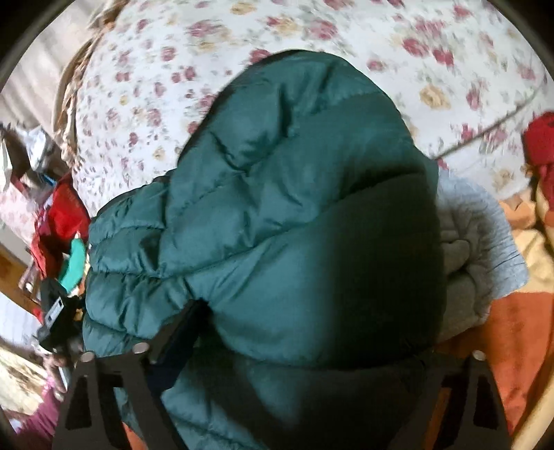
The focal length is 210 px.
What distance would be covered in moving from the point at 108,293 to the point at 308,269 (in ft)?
0.504

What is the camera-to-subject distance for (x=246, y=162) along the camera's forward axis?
107 mm

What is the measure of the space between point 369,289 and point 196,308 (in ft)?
0.253

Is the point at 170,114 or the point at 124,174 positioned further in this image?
the point at 124,174

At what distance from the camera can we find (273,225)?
9.0cm

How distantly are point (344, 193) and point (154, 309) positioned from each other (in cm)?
12.1

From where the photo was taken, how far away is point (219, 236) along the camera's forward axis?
0.100 m

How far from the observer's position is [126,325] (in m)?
0.113

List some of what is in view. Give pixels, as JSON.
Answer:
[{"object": "red cloth", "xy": [540, 145]}, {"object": "fleece", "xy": [477, 242]}]

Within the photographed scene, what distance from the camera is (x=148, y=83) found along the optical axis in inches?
7.90

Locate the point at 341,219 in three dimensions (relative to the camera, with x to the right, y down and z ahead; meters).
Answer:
(0.022, -0.009, 0.073)

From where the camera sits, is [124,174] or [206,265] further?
[124,174]

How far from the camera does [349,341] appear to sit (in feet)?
0.198

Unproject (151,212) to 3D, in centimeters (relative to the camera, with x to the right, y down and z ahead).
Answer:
(-9.8, -2.5, 14.2)

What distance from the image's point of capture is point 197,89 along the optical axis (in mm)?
191

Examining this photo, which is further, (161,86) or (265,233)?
(161,86)

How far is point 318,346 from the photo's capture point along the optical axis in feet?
0.213
